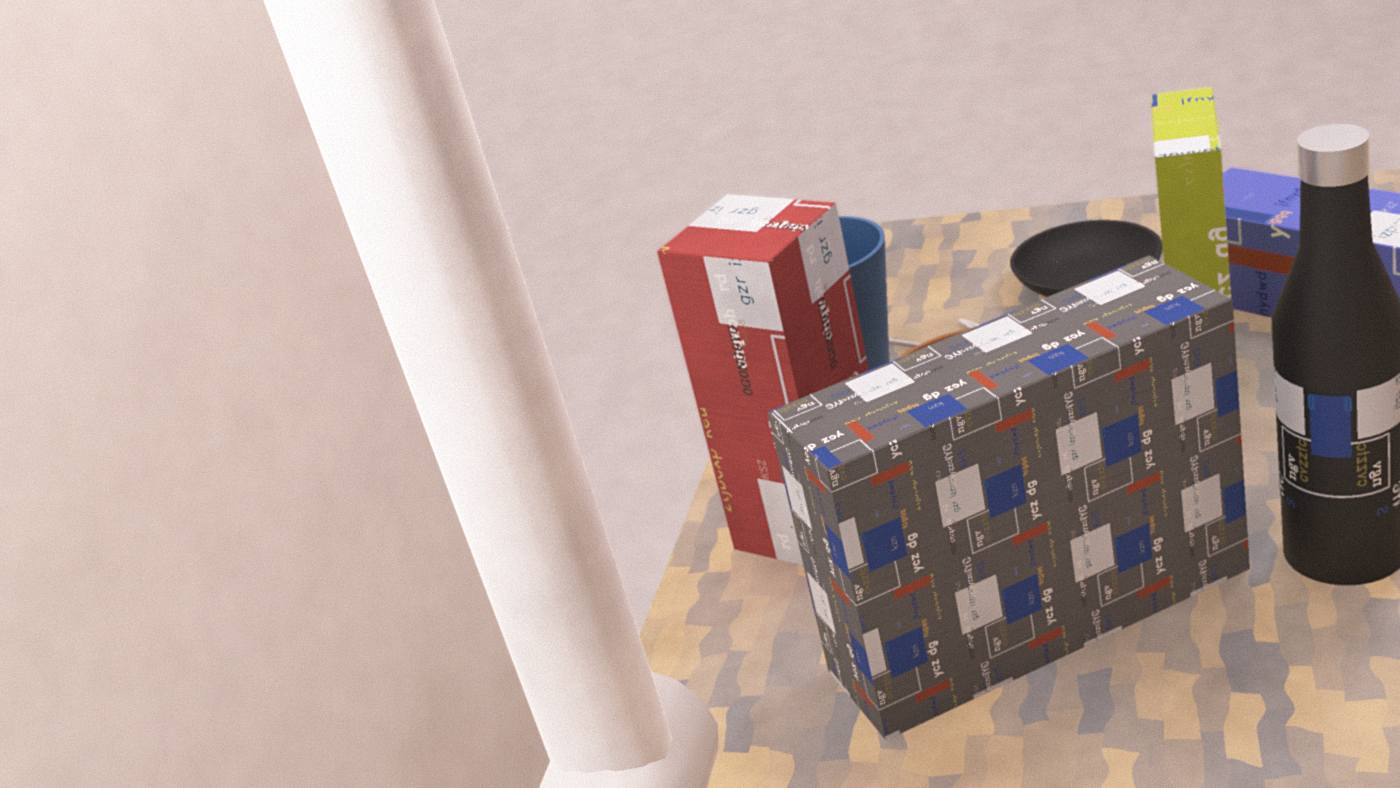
Seen from the camera, which is farther off, pixel (261, 579) or the bottle near (1338, 374)?
Pixel (261, 579) is more distant.
Quick one: depth of the bowl near (1080, 253)? No need to be exact.
About 1163 millimeters from the camera.
From the camera's point of view, how much farther is pixel (1061, 165) than pixel (13, 372)? No need to be exact.
It's 2553 millimeters farther away.
Estimate the distance that separates the bottle near (1338, 374) and the bowl near (1080, 253). No need to be exact.
Estimated: 423 millimeters.
How far back from the lens is the box near (1018, 489)? No need to be exact.
Its depth is about 756 millimeters.
I want the one farther from the camera, pixel (1294, 18) or pixel (1349, 210).
Pixel (1294, 18), by depth.
At what distance from the camera does pixel (76, 525) appear? No need to be exact.
I'd estimate 876 millimeters.
